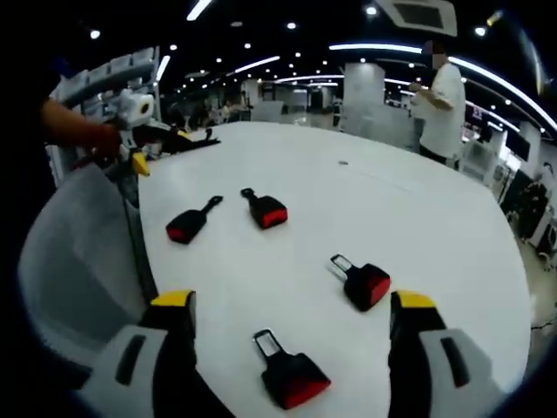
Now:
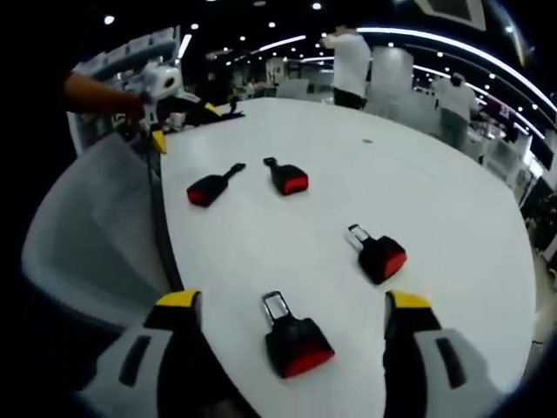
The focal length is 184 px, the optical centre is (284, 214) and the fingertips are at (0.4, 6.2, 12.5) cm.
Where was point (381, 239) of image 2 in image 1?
[365, 266]
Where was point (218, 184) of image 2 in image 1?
[197, 220]
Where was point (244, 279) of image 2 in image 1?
[232, 317]
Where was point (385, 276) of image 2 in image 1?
[371, 303]
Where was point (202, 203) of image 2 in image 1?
[182, 240]
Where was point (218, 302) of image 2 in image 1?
[210, 342]
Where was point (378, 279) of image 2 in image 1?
[364, 306]
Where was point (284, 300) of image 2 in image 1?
[274, 338]
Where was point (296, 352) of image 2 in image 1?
[293, 385]
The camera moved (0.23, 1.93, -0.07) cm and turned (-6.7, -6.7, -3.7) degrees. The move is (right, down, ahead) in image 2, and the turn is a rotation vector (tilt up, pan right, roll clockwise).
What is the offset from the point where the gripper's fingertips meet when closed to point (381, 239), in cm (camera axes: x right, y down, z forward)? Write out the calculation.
In image 1: (365, 266)
Lens distortion: too large to triangulate
Depth by eye ≈ 20.4 cm
Right of the camera ≈ 12.0 cm
Down from the camera ≈ 3.1 cm
From the fingertips = (right, down, depth) − fingertips = (12.0, 3.1, 20.4) − (0.4, 6.2, 12.5) = (11.6, -3.1, 7.9) cm
Between the fingers? no
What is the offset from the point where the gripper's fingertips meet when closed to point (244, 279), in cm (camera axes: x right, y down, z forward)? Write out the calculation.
In image 1: (232, 317)
Lens distortion: too large to triangulate
Depth by eye ≈ 20.2 cm
Right of the camera ≈ -4.6 cm
Down from the camera ≈ 7.6 cm
From the fingertips = (right, down, depth) − fingertips = (-4.6, 7.6, 20.2) − (0.4, 6.2, 12.5) = (-5.0, 1.4, 7.7) cm
Between the fingers? no
